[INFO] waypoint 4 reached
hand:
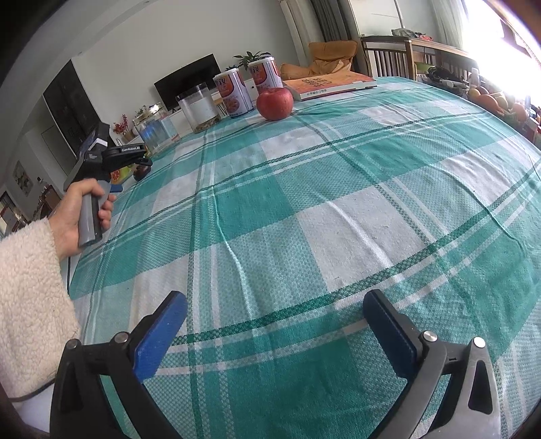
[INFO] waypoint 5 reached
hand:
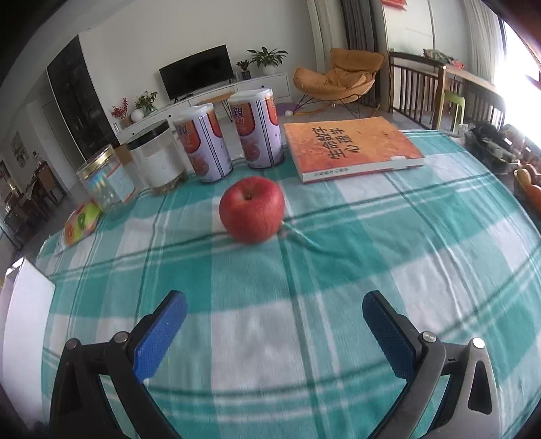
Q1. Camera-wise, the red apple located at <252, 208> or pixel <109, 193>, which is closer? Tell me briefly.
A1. Should be the red apple located at <252, 208>.

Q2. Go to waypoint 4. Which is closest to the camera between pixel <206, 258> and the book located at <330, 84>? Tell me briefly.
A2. The closer one is pixel <206, 258>.

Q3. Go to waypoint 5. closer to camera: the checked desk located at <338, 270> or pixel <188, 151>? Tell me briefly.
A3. Should be the checked desk located at <338, 270>.

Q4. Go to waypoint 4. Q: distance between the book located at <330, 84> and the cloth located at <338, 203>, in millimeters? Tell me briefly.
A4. Best guess: 382 mm.

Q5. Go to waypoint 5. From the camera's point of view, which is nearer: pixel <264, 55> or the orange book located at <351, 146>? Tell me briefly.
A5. Looks like the orange book located at <351, 146>.

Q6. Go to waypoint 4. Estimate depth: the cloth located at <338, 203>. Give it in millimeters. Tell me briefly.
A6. 166 mm.

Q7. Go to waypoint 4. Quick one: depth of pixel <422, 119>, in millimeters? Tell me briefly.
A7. Approximately 225 mm.

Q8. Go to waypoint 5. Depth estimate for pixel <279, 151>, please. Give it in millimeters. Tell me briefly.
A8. Maybe 304 mm.

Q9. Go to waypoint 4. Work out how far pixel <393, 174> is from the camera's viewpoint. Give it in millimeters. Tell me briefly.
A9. Estimated at 169 mm.

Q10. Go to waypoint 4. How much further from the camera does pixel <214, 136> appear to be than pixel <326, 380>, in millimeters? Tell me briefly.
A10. by 296 mm

